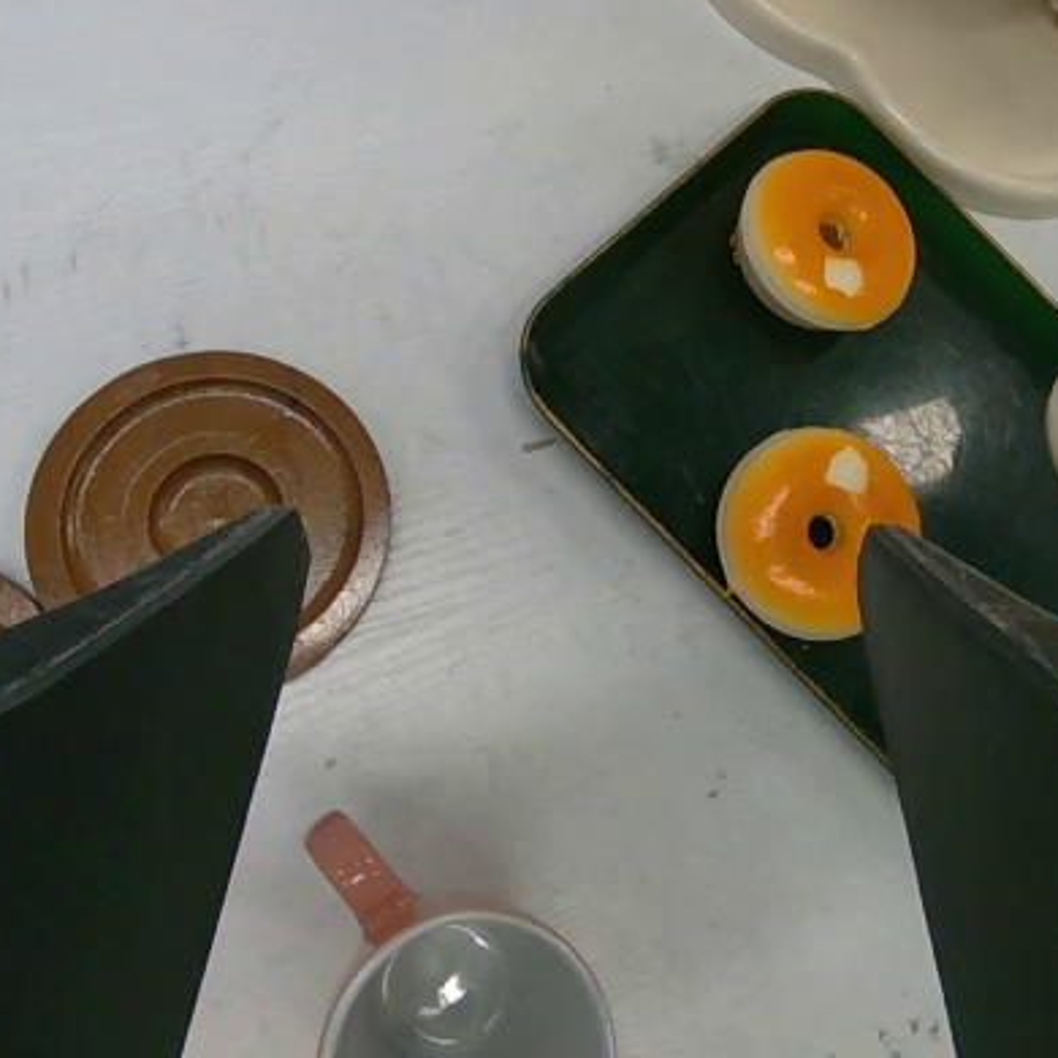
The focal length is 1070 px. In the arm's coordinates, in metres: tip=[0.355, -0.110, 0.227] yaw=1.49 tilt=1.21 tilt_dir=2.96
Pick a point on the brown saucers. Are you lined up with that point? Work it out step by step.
Brown saucers: pixel (210, 489)
Spot straight below the gripper: (445, 662)
Gap right in the picture ≈ -0.077 m
Gap up in the picture ≈ 0.052 m
Picture right, in the arm's axes = (cos(yaw), sin(yaw)) = (cos(1.49), sin(1.49)) = (0.081, 0.997)
Picture up, in the arm's axes = (-sin(yaw), cos(yaw)) = (-0.997, 0.081)
Move = gap right × picture right + gap up × picture up = -0.077 × (0.081, 0.997) + 0.052 × (-0.997, 0.081) = (-0.058, -0.073) m
Target = tip + move = (0.355, -0.110) + (-0.058, -0.073) = (0.297, -0.183) m
Distance to move = √((-0.058)² + (-0.073)²) = 0.093 m
Lined up (within 0.02 m)? 0.093 ≥ 0.02, so no
